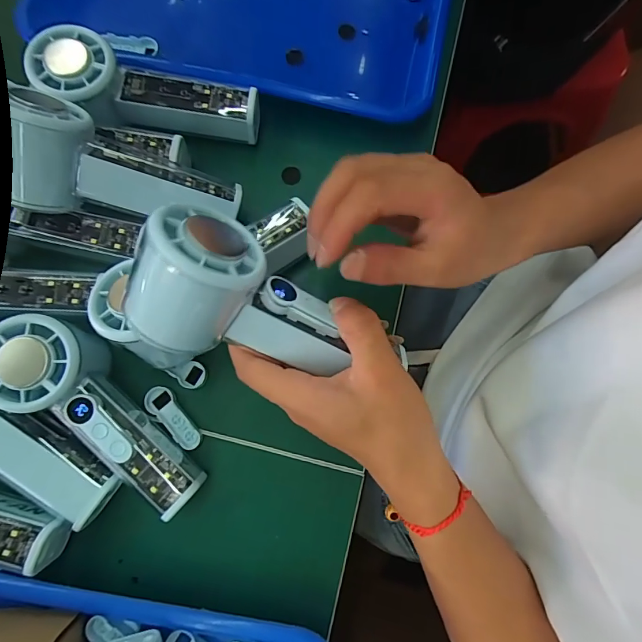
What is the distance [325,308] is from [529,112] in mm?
741

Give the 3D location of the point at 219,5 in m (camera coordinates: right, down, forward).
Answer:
(-0.094, -0.292, 0.373)

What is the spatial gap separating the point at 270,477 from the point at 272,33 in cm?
40.5

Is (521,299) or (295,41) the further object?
(295,41)

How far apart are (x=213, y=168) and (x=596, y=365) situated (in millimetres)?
300

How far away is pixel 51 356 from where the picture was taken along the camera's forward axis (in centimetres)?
23.9

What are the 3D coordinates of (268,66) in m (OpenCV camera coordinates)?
(-0.054, -0.260, 0.413)

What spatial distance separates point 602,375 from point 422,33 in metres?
0.30

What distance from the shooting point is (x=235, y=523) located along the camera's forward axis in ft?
0.92

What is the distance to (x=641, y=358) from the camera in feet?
0.64

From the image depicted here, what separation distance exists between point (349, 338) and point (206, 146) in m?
0.21

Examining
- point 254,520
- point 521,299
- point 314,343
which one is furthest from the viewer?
point 521,299

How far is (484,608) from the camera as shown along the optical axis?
224mm

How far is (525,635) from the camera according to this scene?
0.719 ft

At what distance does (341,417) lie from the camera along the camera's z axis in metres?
0.20

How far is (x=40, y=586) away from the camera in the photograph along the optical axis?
0.24 metres

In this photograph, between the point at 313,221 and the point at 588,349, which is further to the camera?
the point at 588,349

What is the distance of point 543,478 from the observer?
21.6 cm

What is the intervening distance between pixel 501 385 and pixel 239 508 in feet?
0.65

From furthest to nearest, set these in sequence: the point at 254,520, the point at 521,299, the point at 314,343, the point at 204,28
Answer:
the point at 204,28 → the point at 521,299 → the point at 254,520 → the point at 314,343

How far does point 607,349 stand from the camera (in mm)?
213

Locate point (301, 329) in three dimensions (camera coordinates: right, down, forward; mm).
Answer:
(-10, 5, 212)
